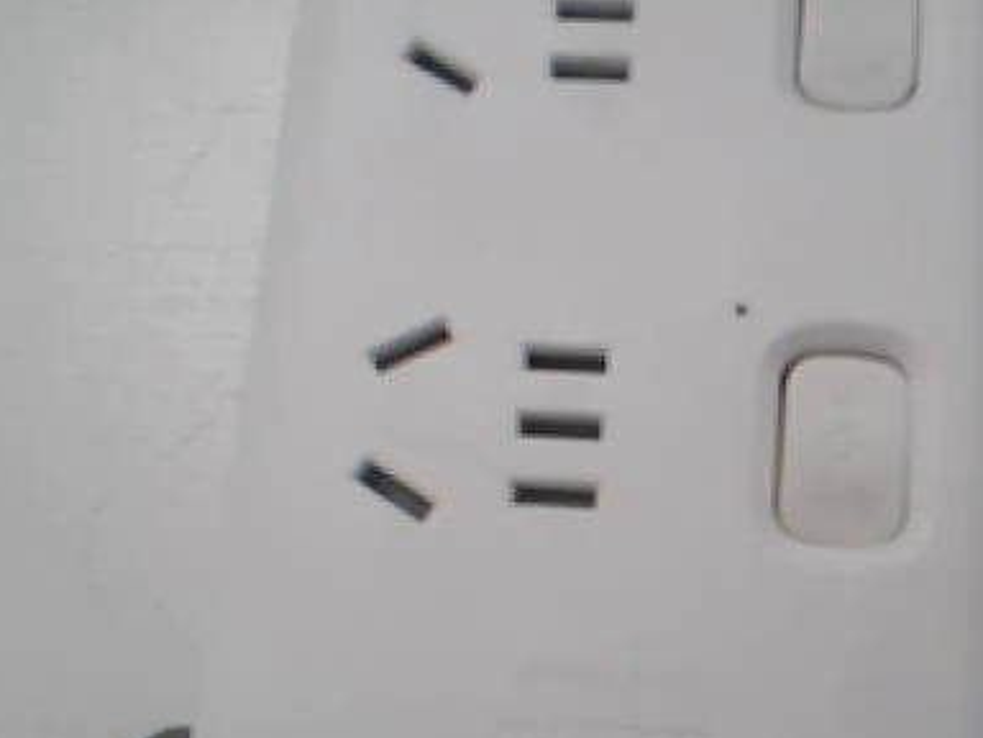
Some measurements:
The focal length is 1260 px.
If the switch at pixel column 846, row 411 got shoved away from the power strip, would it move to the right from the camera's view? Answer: Yes.
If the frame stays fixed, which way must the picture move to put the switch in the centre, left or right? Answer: Left.
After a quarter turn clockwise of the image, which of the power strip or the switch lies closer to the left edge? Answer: The power strip.
